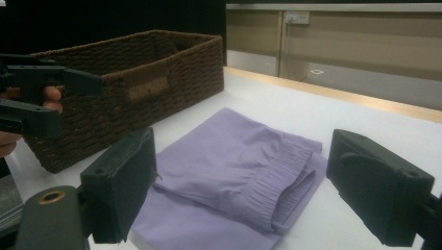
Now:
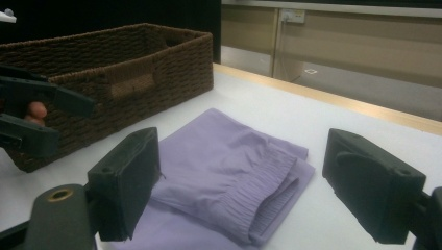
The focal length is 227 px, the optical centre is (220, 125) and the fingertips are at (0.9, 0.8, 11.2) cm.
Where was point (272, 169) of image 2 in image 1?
[289, 163]
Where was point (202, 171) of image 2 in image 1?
[221, 166]
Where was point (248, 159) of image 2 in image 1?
[264, 154]
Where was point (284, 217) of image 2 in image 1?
[303, 207]
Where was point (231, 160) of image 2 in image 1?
[248, 156]
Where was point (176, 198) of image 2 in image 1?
[198, 191]
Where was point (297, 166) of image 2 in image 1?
[312, 159]
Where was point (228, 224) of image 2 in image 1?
[251, 214]
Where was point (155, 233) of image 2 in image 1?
[179, 226]
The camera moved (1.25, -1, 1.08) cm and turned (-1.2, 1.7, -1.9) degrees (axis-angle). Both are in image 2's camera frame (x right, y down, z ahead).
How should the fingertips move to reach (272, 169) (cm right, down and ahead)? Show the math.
In image 1: (289, 163)
Lens distortion: small
Corrected for the turn = (289, 163) rotated by (1.2, -1.7, 1.9) degrees = (280, 160)
Shift in y = 160 − 169 = -9 px, too small to triangulate
Estimated depth ≈ 26.8 cm
Right of the camera = (x − centre x) × depth ÷ focal length = (272 − 220) × 26.8 ÷ 227 = 6.1 cm
Down from the camera = (y − centre y) × depth ÷ focal length = (169 − 125) × 26.8 ÷ 227 = 5.2 cm
Offset = (right, down, depth) − fingertips = (6.1, 5.2, 26.8) − (0.9, 0.8, 11.2) = (5.2, 4.4, 15.6) cm
Is that point where the fingertips would close? no
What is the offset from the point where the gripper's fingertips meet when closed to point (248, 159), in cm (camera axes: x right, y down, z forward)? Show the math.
In image 1: (264, 154)
Lens distortion: small
Corrected for the turn = (264, 154) rotated by (1.2, -1.7, 1.9) degrees = (256, 150)
Shift in y = 150 − 159 = -9 px, too small to triangulate
Estimated depth ≈ 29.3 cm
Right of the camera = (x − centre x) × depth ÷ focal length = (248 − 220) × 29.3 ÷ 227 = 3.6 cm
Down from the camera = (y − centre y) × depth ÷ focal length = (159 − 125) × 29.3 ÷ 227 = 4.4 cm
Offset = (right, down, depth) − fingertips = (3.6, 4.4, 29.3) − (0.9, 0.8, 11.2) = (2.7, 3.6, 18.1) cm
Is that point where the fingertips would close? no
